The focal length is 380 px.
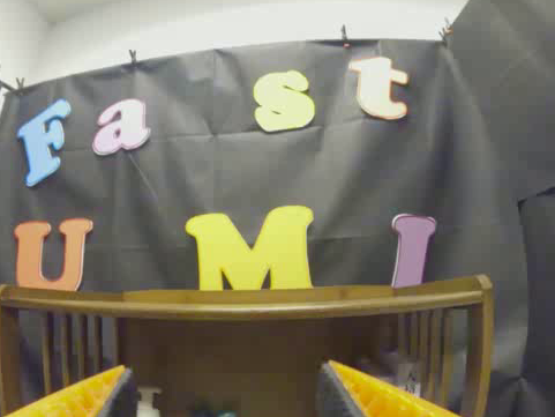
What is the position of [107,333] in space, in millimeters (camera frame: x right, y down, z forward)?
(-322, 276, 639)

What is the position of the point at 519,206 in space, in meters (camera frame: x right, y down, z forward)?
(0.686, -0.020, 0.904)

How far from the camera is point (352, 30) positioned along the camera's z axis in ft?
4.47

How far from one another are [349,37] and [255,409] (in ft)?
4.75

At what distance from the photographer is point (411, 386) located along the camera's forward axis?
45.1 cm

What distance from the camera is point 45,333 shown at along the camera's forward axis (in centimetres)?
43.5

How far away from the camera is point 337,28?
137.3cm

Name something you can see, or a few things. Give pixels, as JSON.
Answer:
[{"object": "slatted rail", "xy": [244, 299]}]

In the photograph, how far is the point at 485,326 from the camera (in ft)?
1.02

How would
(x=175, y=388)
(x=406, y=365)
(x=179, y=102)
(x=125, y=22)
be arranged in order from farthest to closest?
(x=125, y=22) → (x=179, y=102) → (x=175, y=388) → (x=406, y=365)

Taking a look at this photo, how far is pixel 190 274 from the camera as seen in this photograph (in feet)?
3.18

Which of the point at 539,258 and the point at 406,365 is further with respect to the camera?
the point at 539,258

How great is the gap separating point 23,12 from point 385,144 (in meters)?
2.54

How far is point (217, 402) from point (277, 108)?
0.94 metres

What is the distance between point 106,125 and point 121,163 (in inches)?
7.79

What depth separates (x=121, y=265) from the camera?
98.9 cm

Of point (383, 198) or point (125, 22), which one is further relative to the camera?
point (125, 22)

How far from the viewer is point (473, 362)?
317 millimetres
